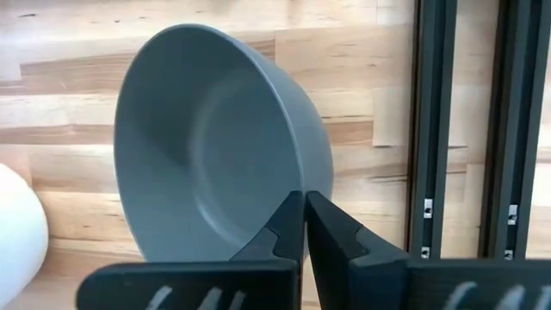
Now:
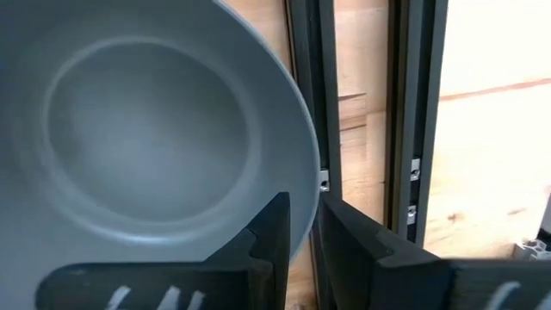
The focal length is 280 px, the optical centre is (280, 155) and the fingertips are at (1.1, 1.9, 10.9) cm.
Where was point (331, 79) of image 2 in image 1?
[444, 130]
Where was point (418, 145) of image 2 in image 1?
[516, 192]
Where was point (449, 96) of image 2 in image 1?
[546, 160]
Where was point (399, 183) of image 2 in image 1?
[495, 227]
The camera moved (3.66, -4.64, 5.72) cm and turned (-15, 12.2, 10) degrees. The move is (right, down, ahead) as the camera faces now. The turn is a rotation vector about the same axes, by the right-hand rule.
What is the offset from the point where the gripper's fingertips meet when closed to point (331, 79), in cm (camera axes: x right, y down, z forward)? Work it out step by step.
Same point in image 1: (444, 130)
Lens distortion: small
Corrected for the turn = (444, 130) rotated by (15, -12.2, -10) degrees = (367, 36)
Disparity in y = 36 - 79 = -43 px
Pixels from centre = 36 - 155 = -119 px
Depth = (focal length * move down - pixels from centre * move ahead) / disparity = (280 * (-4.64) - (-119) * 5.72) / (-43) = (-1299.2 - (-680.68)) / (-43) = -618.52 / (-43) = 14.4 cm
Right of the camera = (x - centre x) * depth / focal length = (331 - 280) * 14.4 / 280 = 2.6 cm
Down from the camera = (y - centre y) * depth / focal length = (79 - 155) * 14.4 / 280 = -3.9 cm
Offset = (right, down, depth) - fingertips = (2.6, -3.9, 14.4) - (1.1, 1.9, 10.9) = (1.5, -5.8, 3.5) cm
If I closed now, would that point be between the fingertips? no
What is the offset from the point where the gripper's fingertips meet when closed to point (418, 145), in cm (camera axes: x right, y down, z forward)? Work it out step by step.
Same point in image 1: (516, 192)
Lens distortion: small
Corrected for the turn = (516, 192) rotated by (15, -12.2, -10) degrees = (428, 86)
Disparity in y = 86 - 145 = -59 px
Pixels from centre = 86 - 155 = -69 px
Depth = (focal length * move down - pixels from centre * move ahead) / disparity = (280 * (-4.64) - (-69) * 5.72) / (-59) = (-1299.2 - (-394.68)) / (-59) = -904.52 / (-59) = 15.3 cm
Right of the camera = (x - centre x) * depth / focal length = (418 - 280) * 15.3 / 280 = 7.5 cm
Down from the camera = (y - centre y) * depth / focal length = (145 - 155) * 15.3 / 280 = -0.5 cm
Offset = (right, down, depth) - fingertips = (7.5, -0.5, 15.3) - (1.1, 1.9, 10.9) = (6.4, -2.4, 4.4) cm
If I closed now, would that point be between the fingertips? no
